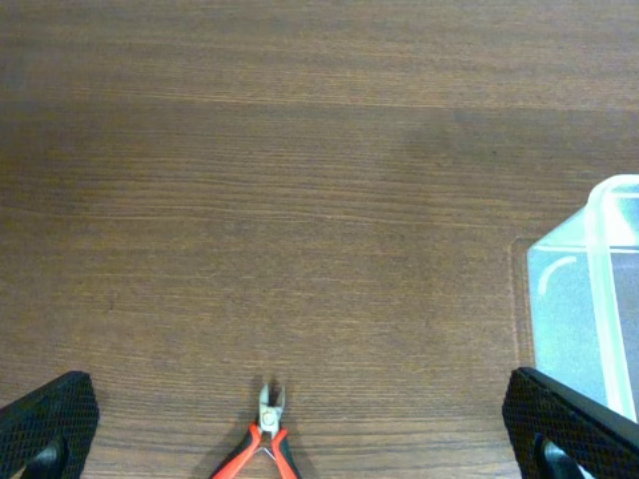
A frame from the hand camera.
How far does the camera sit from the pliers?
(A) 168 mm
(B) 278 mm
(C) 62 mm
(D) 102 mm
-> (B)
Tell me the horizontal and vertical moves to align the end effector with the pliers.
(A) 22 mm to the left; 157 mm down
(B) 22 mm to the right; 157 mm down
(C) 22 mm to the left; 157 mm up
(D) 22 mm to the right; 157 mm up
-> (A)
